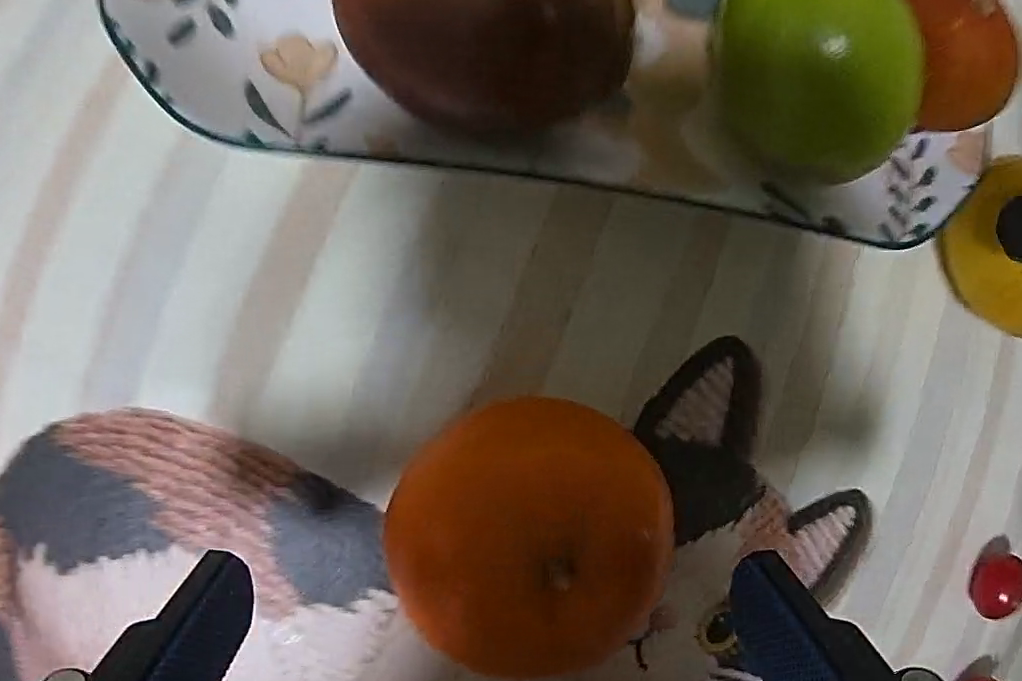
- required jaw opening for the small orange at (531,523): 59 mm.
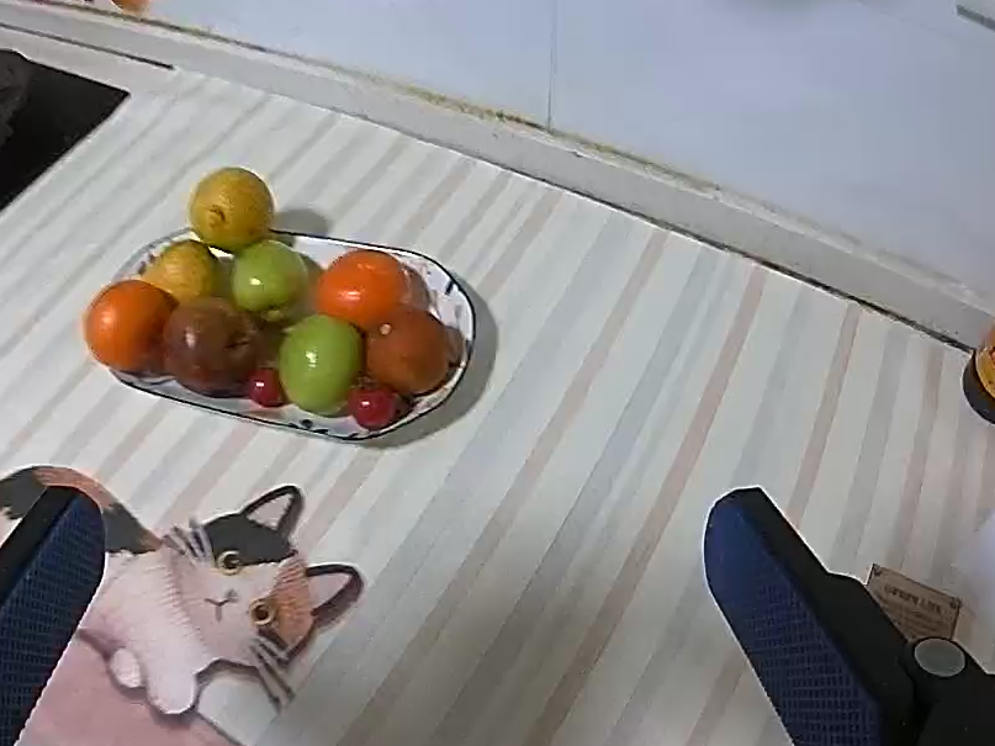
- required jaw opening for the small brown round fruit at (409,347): 52 mm.
